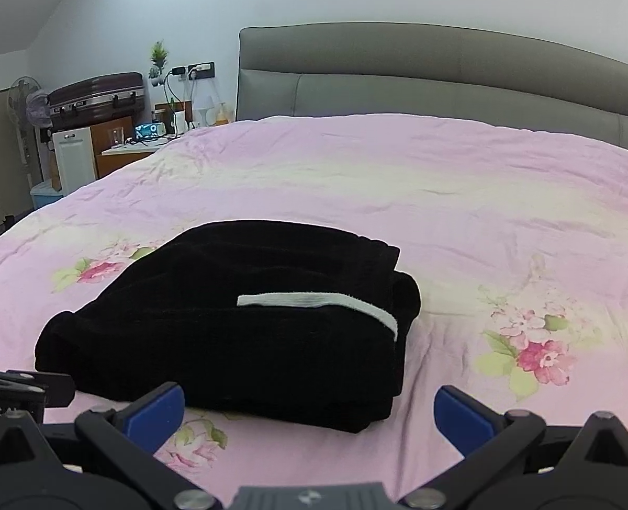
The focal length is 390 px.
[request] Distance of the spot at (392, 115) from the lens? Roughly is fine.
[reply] about 116 centimetres
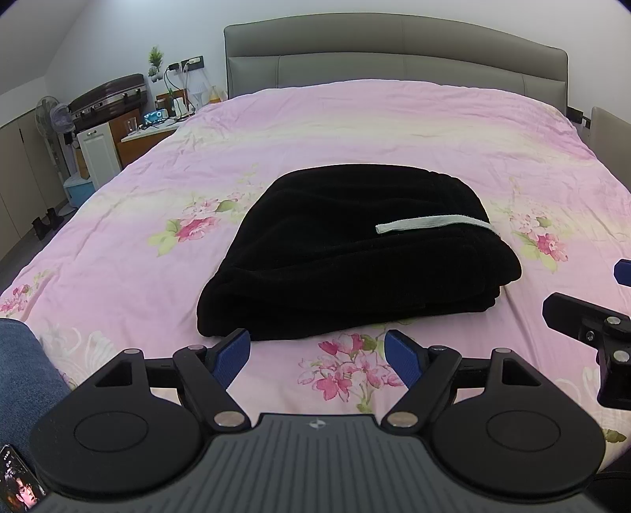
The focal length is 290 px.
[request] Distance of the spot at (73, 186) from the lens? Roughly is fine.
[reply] about 192 centimetres
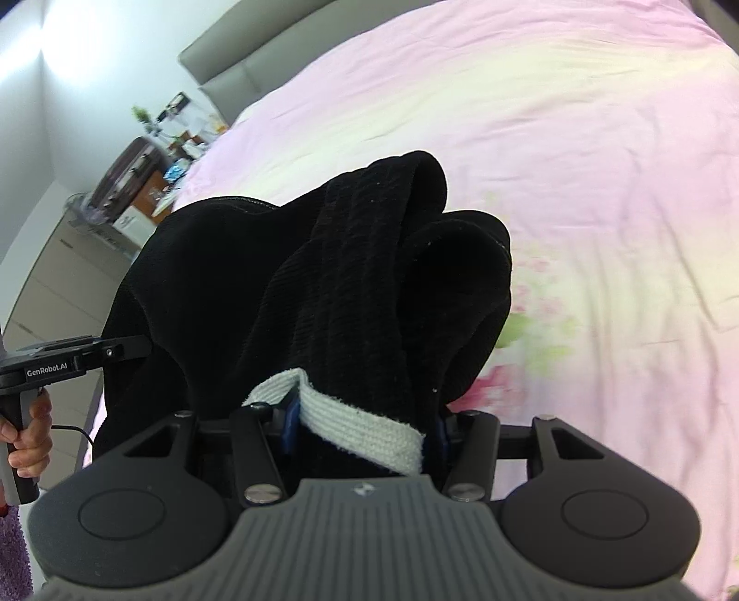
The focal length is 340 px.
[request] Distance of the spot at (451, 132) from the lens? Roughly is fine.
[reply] about 48 centimetres
